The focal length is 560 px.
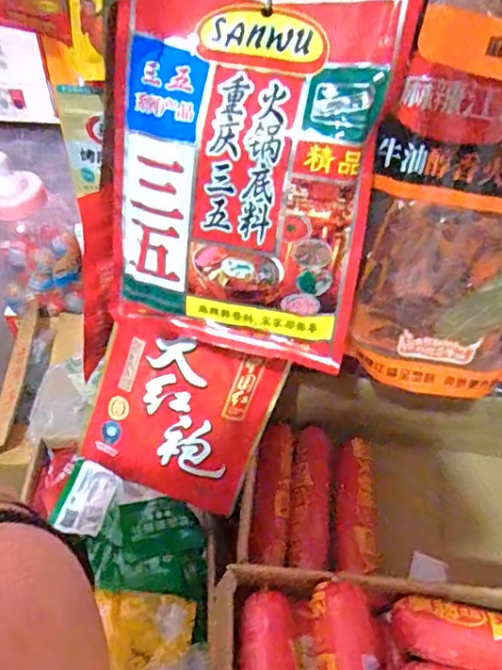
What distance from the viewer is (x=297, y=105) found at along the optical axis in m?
0.338

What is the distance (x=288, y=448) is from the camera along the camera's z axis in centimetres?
65.5

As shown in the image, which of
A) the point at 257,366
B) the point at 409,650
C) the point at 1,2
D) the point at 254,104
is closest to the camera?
the point at 254,104

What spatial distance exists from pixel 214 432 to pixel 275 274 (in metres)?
0.227

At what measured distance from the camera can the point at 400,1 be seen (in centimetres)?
31.4

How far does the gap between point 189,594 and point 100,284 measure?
429mm

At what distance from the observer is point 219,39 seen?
0.344m

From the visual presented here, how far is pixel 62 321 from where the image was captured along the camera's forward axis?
1.165 m

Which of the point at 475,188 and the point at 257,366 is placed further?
the point at 257,366

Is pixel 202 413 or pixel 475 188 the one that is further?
pixel 202 413

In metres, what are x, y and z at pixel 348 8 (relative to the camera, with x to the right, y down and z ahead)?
(0.057, -0.193, 0.323)

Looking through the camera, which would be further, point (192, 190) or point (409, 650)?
point (409, 650)

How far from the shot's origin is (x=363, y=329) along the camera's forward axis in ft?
1.452

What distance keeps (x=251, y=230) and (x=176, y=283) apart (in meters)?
0.070

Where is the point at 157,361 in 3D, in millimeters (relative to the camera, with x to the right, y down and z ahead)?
(-91, 25, 541)

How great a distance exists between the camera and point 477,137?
363 mm

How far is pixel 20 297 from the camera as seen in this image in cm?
112.9

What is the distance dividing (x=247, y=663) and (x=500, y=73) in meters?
0.417

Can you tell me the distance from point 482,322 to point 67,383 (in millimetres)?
694

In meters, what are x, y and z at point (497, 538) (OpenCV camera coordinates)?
(0.292, 0.240, 0.680)

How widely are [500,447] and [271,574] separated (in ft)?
1.146

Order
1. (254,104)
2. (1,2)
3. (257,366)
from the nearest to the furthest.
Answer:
1. (254,104)
2. (257,366)
3. (1,2)

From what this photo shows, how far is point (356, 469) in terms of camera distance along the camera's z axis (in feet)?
2.140
